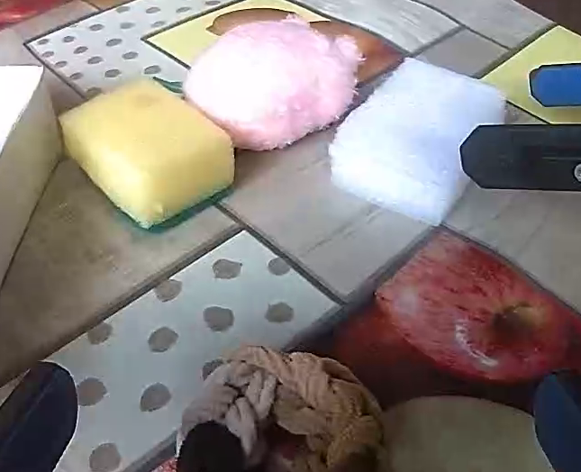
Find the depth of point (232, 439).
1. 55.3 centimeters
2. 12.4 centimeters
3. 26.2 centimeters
2
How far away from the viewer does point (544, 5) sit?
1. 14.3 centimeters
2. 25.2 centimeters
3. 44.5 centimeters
3
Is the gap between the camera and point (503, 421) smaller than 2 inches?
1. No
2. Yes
1
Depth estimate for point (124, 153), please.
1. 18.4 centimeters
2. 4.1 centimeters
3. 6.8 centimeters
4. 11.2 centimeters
1
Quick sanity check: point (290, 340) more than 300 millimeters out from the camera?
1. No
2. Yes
1
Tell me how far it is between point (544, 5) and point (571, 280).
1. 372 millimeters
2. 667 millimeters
1
